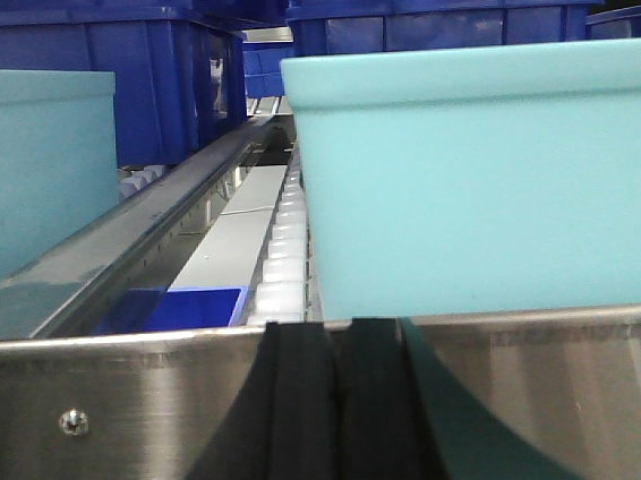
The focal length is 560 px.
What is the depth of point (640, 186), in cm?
22.3
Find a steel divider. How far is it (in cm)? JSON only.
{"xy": [143, 238], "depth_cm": 34.4}
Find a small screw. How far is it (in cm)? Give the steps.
Position in the image: (75, 420)
Opposite edges: (58, 422), (88, 422)
Span in pixels = 88 - 58 = 30 px
True span ~ 1.0 cm
Depth = focal length * true span / span in pixels = 560 * 1.0 / 30 = 18.7 cm
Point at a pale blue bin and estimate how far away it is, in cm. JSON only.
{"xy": [504, 180], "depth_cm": 22.0}
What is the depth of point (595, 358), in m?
0.207
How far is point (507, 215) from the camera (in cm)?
22.5
